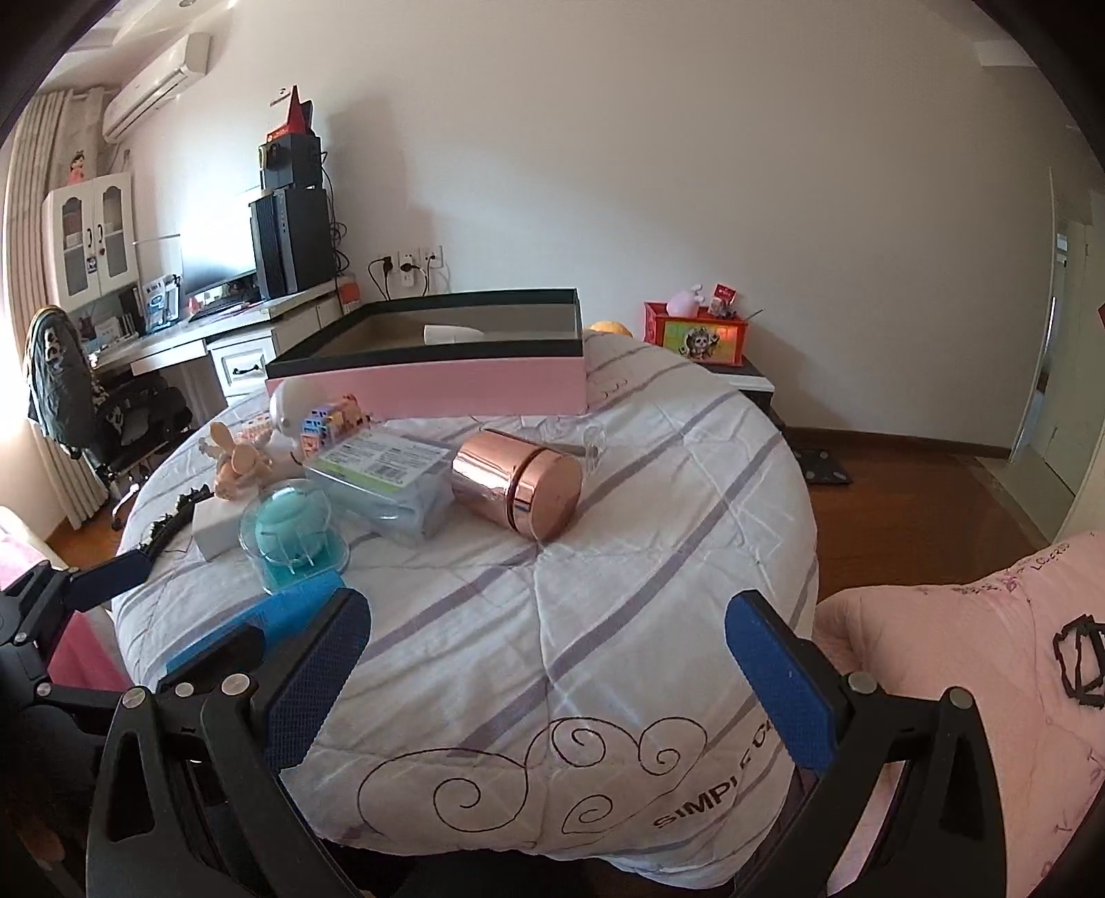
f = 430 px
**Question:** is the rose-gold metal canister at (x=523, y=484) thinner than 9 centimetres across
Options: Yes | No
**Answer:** Yes

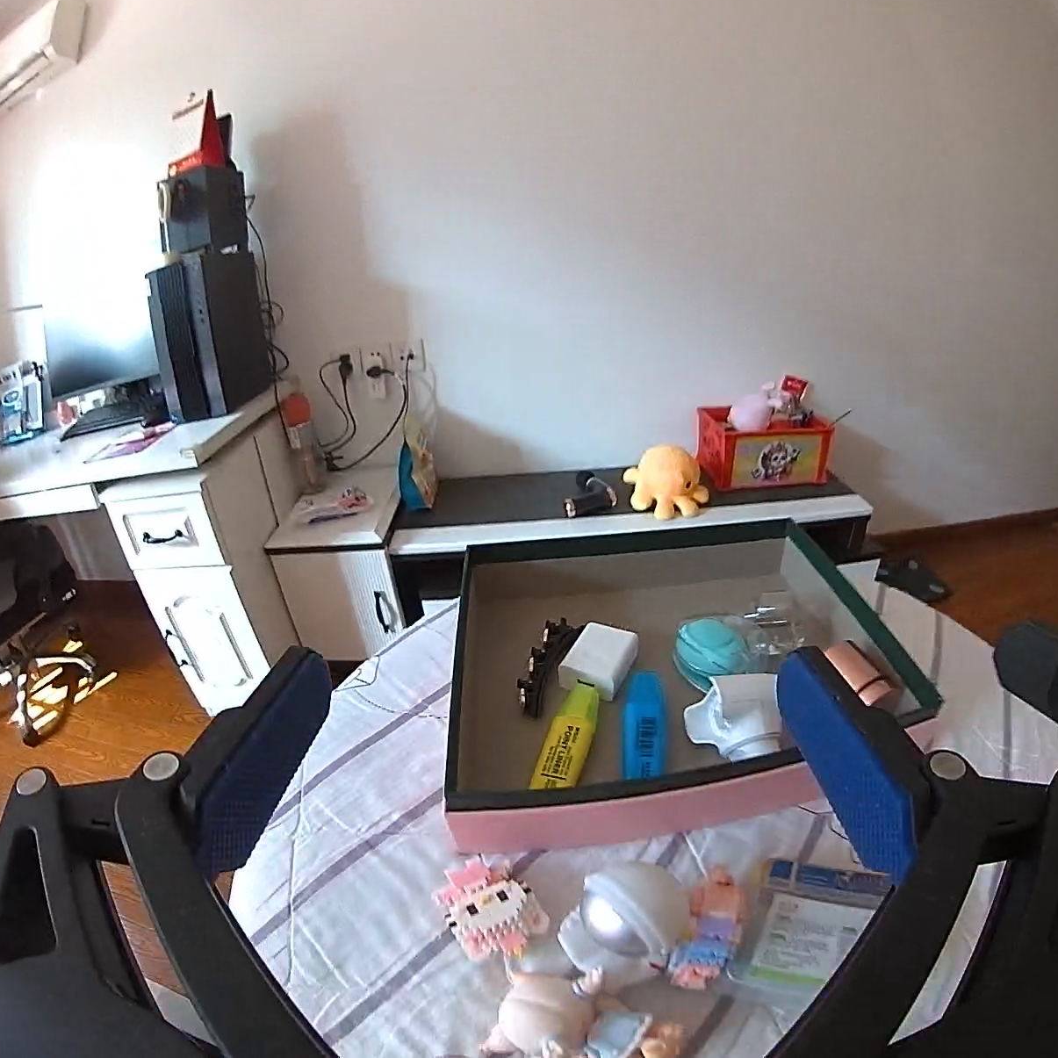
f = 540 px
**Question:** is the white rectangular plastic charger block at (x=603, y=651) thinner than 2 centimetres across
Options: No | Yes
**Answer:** No

